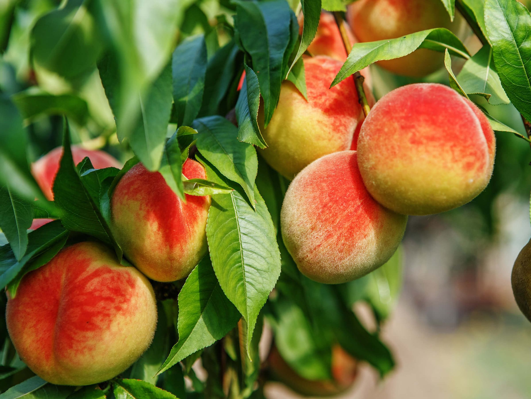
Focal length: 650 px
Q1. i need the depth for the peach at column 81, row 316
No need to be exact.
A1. 332mm.

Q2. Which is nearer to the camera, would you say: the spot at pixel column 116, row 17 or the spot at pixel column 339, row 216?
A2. The spot at pixel column 116, row 17.

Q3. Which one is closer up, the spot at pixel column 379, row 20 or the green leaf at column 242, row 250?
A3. The green leaf at column 242, row 250.

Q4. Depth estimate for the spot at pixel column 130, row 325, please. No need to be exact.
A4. 341mm.

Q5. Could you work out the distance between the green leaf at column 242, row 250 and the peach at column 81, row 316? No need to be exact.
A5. 89mm.

